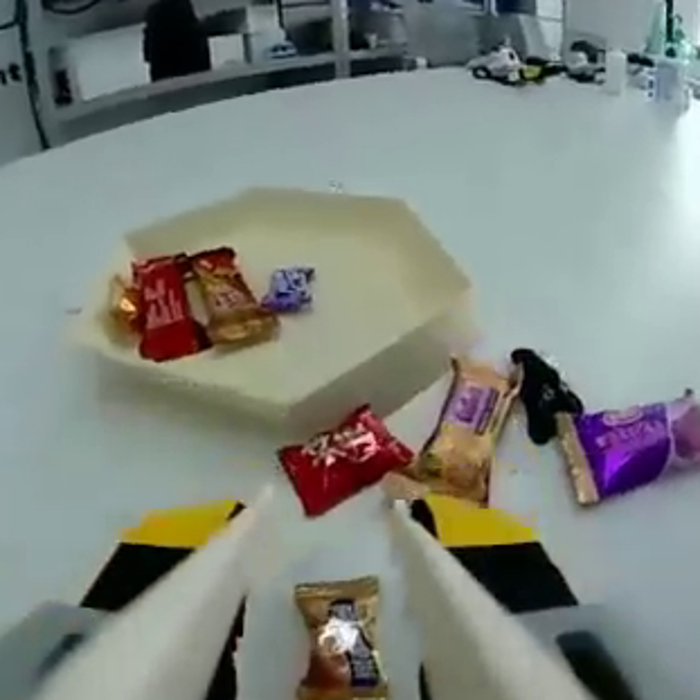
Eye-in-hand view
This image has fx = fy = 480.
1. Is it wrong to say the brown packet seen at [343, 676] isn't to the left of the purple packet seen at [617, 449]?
yes
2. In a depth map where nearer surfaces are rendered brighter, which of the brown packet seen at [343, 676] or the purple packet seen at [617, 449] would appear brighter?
the brown packet
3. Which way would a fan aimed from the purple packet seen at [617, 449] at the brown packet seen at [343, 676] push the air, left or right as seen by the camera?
left
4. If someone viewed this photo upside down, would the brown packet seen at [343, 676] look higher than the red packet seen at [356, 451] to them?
yes
